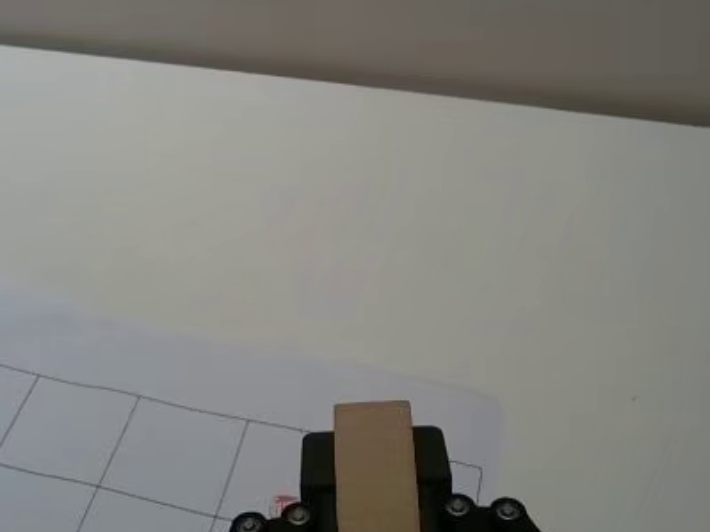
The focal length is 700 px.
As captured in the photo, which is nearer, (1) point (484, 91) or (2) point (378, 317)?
(2) point (378, 317)

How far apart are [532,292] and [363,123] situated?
108 mm

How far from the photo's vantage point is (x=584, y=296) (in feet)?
0.858

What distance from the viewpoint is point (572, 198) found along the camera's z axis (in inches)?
11.27

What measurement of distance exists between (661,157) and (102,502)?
255 millimetres

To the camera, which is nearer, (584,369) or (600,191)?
(584,369)

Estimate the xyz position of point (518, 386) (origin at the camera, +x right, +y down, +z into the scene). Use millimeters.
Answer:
(57, 42, 243)

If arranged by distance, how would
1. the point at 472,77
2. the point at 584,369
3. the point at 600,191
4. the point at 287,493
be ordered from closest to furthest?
the point at 287,493 < the point at 584,369 < the point at 600,191 < the point at 472,77

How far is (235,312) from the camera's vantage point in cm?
26.3

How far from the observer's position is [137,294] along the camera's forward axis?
26.7cm

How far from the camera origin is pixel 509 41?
30.0 cm

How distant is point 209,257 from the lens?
0.276m

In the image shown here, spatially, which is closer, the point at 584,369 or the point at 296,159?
the point at 584,369

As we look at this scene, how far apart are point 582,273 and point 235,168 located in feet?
0.487

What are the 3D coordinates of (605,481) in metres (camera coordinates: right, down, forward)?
(0.081, 0.070, 0.226)

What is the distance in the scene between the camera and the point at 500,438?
234mm

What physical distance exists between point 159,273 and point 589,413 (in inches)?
6.56

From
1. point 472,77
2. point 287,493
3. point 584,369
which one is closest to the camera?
point 287,493

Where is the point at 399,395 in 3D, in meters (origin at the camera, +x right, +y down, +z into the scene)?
(0.015, 0.045, 0.243)

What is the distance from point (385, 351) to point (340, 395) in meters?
0.023

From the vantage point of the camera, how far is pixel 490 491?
8.83 inches

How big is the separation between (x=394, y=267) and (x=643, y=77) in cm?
13.9

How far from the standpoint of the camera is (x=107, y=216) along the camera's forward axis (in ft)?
0.943
